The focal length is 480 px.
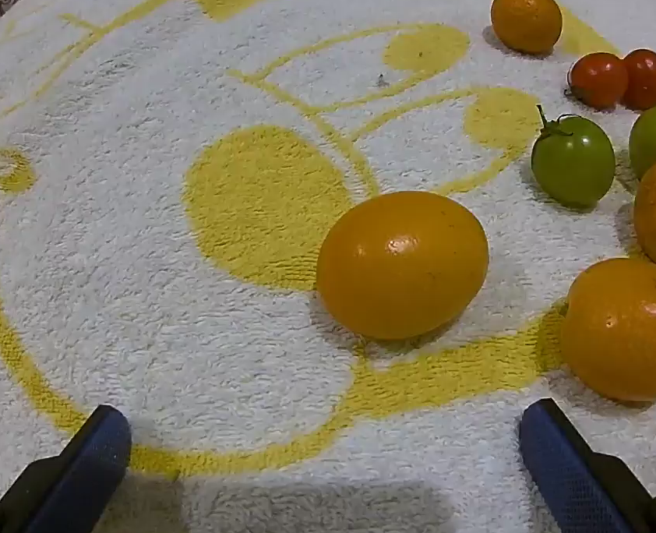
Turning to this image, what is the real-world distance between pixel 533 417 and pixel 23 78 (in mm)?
297

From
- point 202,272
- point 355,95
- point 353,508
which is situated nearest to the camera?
point 353,508

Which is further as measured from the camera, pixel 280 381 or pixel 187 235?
pixel 187 235

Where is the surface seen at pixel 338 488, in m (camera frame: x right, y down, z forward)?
(0.003, 0.051, 0.102)

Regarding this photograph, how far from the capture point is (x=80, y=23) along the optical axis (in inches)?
10.13

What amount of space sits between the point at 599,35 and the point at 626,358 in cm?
22.9

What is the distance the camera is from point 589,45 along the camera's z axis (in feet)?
0.726

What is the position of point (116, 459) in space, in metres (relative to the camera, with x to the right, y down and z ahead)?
(-0.049, 0.045, 0.097)

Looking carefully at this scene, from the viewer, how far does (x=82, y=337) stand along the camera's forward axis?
12.6cm

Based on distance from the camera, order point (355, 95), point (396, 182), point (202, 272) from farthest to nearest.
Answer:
point (355, 95)
point (396, 182)
point (202, 272)

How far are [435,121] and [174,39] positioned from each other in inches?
5.78

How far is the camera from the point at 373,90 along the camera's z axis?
0.636 feet

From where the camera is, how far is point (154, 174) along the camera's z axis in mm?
165

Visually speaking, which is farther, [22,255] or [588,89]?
[588,89]

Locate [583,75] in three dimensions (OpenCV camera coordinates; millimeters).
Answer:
(112, -84, 177)

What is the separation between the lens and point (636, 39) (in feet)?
0.749

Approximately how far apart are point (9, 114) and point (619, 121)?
0.299 metres

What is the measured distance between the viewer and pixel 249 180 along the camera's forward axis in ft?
0.530

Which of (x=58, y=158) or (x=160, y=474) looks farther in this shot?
(x=58, y=158)

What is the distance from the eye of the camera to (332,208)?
153mm

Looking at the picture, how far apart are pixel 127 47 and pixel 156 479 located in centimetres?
22.1

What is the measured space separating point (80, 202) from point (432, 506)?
0.153m

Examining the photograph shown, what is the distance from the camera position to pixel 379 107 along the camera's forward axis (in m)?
0.186
